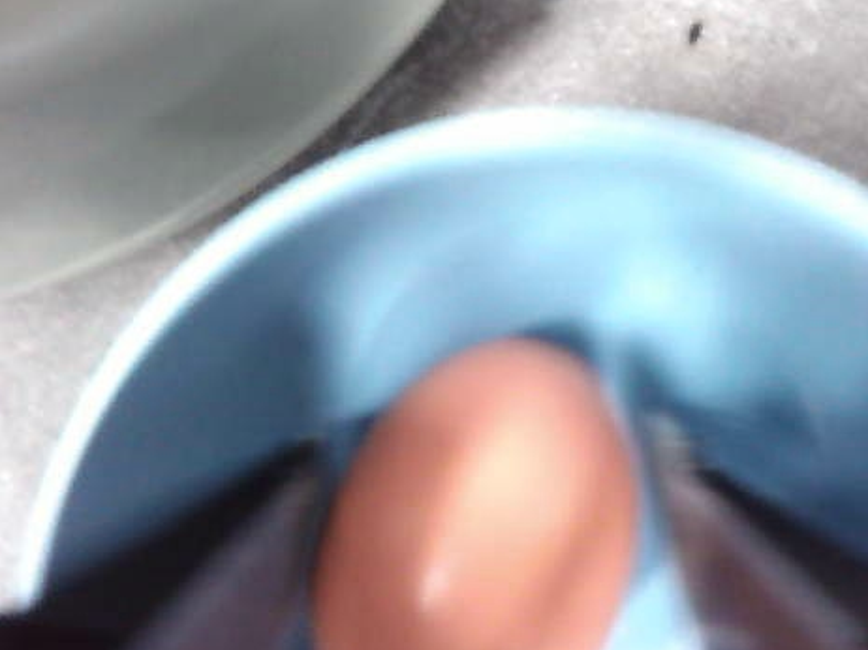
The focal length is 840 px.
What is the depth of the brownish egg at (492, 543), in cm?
11.4
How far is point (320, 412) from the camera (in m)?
0.13
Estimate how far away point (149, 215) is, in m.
0.12
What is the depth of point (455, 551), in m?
0.10
